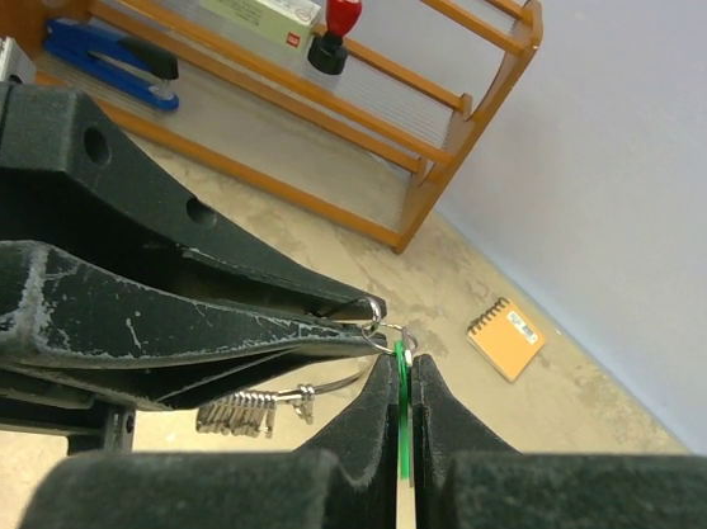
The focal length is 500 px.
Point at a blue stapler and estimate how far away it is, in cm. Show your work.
Location: (118, 60)
Edge pixels: (103, 82), (127, 35)
Apparent size = √((127 - 103)² + (82 - 35)²) = 53 px
Physical size ≈ 6.3 cm
Distance from the camera = focal length × physical size / apparent size = 500 × 6.3 / 53 = 59.4 cm
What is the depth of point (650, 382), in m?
0.714
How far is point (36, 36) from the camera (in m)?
0.561
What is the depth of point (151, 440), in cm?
41.1
